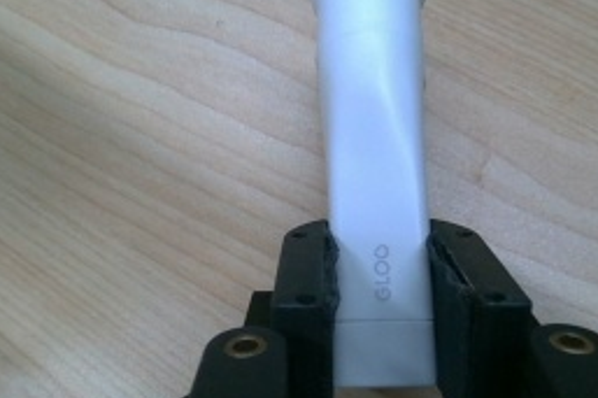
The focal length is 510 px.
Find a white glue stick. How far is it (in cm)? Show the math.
Pixel: (373, 157)
Edge pixels: (328, 172), (424, 168)
Apparent size = √((424 - 328)² + (172 - 168)²) = 96 px
True size ≈ 1.8 cm
Depth = focal length · true size / apparent size = 510 · 1.8 / 96 = 9.6 cm
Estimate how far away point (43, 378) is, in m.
0.115
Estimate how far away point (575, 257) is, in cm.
12.7
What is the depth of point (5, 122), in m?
0.134
